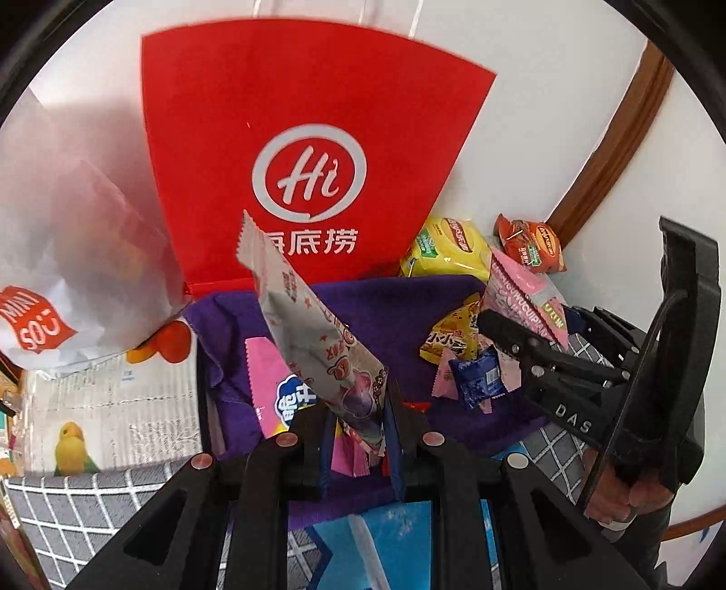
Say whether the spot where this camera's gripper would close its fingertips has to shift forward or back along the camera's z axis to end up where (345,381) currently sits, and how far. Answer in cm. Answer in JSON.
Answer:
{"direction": "back", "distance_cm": 4.2}

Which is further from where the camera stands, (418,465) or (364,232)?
(364,232)

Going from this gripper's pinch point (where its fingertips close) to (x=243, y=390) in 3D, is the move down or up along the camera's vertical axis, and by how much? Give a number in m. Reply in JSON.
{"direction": "down", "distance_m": 0.031}

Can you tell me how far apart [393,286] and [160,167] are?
0.250 meters

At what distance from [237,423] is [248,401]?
0.073ft

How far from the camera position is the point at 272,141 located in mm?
148

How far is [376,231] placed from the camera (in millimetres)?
243

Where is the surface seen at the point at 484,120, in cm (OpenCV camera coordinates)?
(16.5, -25.4, 27.0)

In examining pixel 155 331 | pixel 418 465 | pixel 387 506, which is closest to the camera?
pixel 418 465

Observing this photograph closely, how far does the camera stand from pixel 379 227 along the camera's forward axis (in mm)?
239

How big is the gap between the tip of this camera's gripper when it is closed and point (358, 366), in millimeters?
37

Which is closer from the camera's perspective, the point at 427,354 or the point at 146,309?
the point at 146,309

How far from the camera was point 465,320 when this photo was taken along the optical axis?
27.3 cm

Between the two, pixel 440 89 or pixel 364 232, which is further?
pixel 364 232

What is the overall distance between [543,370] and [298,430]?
10.8 centimetres

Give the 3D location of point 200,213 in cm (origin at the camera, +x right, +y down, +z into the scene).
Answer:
(-11.6, -7.5, 17.2)

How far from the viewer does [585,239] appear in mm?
454

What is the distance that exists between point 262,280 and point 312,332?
0.021 metres

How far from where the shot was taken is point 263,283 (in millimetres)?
63

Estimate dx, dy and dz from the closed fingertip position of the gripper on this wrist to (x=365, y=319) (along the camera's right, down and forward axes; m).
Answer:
(0.008, -0.031, 0.169)

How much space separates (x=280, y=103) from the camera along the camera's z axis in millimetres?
126

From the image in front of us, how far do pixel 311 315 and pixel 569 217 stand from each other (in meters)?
0.652

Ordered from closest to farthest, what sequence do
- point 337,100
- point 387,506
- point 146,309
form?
point 337,100 < point 387,506 < point 146,309

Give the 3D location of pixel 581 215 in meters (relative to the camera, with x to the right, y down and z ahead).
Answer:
(0.490, -0.220, 0.438)

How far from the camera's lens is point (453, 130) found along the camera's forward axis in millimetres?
166

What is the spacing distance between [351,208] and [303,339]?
16.8 cm

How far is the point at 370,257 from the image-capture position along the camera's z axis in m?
0.270
